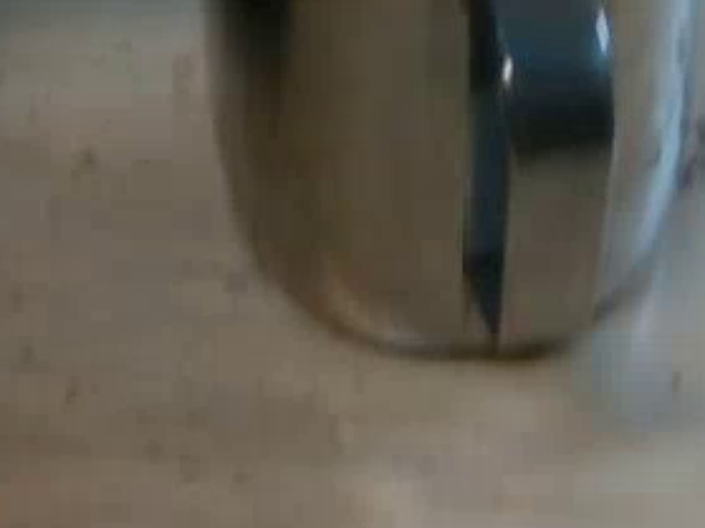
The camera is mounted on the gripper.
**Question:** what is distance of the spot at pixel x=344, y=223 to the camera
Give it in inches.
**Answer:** About 9.3 in.

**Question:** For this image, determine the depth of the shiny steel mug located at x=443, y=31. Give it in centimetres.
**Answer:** Maybe 20.4 cm.

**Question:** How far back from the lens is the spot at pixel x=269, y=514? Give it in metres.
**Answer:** Maybe 0.237 m.

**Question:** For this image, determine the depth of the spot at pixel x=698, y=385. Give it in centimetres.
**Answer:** Somewhere near 24.8 cm.

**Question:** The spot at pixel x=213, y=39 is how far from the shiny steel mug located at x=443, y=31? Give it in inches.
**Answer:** 1.8 in

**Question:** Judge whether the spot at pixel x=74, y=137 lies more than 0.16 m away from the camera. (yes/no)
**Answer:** yes

